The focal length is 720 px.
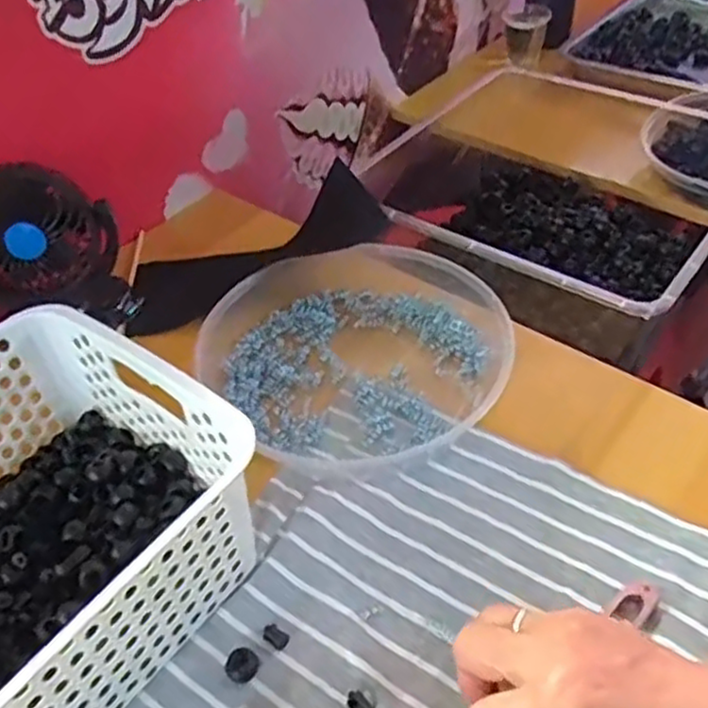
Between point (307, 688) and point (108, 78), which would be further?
point (108, 78)

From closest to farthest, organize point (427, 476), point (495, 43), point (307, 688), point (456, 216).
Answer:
point (307, 688), point (427, 476), point (456, 216), point (495, 43)

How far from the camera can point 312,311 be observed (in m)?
0.60

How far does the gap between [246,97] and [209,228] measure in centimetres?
14.1

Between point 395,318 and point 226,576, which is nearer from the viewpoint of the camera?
point 226,576

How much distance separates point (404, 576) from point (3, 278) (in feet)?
1.26

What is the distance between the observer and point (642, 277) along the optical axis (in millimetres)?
670

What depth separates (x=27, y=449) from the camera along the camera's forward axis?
484 mm

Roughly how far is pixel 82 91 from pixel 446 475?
432 millimetres

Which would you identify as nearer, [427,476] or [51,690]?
[51,690]

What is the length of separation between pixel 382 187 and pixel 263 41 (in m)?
0.29

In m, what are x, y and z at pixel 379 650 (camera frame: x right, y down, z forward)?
(0.014, 0.165, 0.400)

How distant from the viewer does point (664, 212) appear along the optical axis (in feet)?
2.52

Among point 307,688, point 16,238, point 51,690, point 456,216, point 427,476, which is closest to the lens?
point 51,690

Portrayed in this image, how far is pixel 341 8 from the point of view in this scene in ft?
2.62

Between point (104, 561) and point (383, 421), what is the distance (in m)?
0.21

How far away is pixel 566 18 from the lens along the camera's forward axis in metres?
1.04

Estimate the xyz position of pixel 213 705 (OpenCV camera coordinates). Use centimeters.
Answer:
(-7.5, 18.9, 38.6)

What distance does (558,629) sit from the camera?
1.093 ft

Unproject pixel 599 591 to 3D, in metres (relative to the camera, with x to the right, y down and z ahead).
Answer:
(0.144, 0.139, 0.420)

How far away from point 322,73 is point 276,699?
665 mm

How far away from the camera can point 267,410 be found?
1.725 feet

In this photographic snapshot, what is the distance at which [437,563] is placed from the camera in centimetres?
43.8
